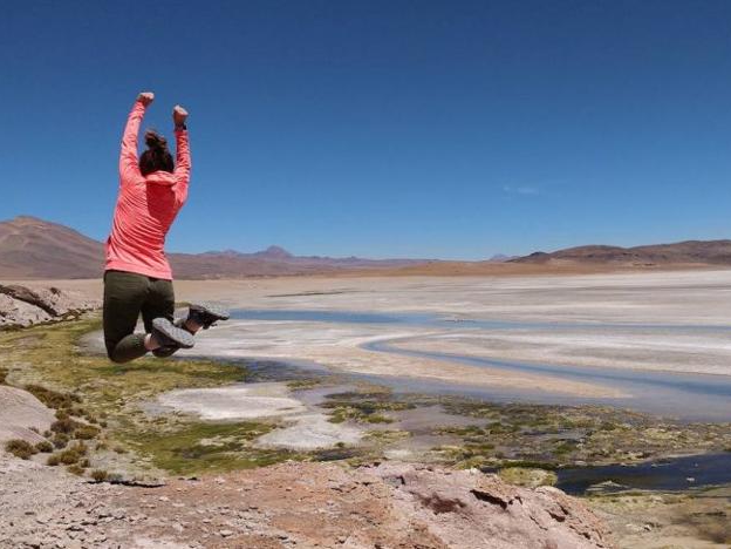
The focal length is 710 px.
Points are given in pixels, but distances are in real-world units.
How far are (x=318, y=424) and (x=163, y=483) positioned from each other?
9.99 meters

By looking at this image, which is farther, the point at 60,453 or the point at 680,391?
the point at 680,391

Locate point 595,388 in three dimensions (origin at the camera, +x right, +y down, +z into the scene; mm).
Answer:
(6886, 3426, 20585)

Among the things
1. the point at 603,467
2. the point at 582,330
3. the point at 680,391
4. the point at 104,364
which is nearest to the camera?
the point at 603,467

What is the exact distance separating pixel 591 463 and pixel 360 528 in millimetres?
7654

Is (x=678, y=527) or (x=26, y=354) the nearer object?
(x=678, y=527)

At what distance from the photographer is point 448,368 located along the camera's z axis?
25.7 m

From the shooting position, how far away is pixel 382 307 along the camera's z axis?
6338 cm

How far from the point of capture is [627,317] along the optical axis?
41965mm

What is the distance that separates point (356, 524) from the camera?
7.06m

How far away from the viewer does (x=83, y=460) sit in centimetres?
1429

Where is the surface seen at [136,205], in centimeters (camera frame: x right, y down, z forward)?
(-185, -56, 601)

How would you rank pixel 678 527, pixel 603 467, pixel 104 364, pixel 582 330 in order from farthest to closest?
pixel 582 330
pixel 104 364
pixel 603 467
pixel 678 527

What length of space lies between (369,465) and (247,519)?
105 inches

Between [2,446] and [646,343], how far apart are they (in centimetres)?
2461

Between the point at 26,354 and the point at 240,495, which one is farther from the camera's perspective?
the point at 26,354

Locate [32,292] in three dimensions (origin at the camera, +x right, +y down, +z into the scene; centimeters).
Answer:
(-2684, 149, 6071)

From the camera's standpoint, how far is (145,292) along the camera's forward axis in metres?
5.92

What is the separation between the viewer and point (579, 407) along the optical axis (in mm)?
18022

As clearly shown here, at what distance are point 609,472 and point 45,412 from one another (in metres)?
13.0

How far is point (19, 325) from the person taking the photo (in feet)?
161

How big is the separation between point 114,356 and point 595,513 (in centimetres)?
752

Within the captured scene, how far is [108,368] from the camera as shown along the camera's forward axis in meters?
27.8
